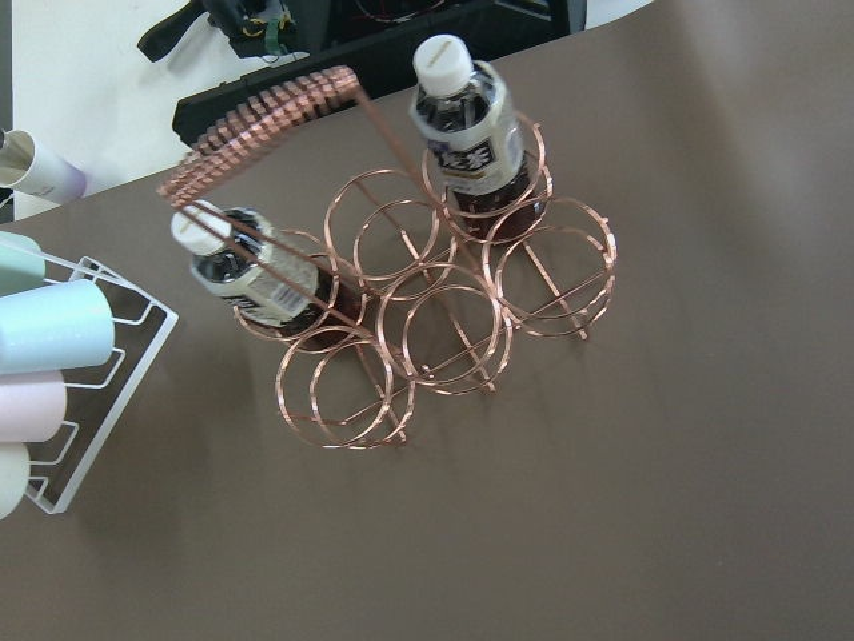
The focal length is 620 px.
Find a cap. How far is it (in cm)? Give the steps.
Location: (443, 63)
Endpoints: (433, 36), (454, 94)
Size in pixels = √((454 − 433)² + (94 − 36)²) = 62 px
Real size ≈ 3.5 cm
Depth = focal length × real size / size in pixels = 620 × 3.5 / 62 = 35.0 cm
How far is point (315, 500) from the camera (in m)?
0.559
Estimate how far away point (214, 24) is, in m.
0.896
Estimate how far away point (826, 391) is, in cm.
46.7
